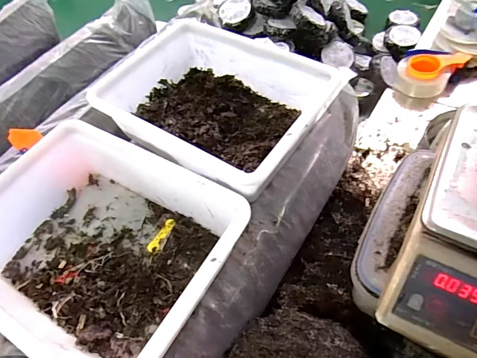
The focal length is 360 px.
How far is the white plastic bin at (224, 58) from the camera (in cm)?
66.1
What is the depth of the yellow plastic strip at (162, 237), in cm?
56.7
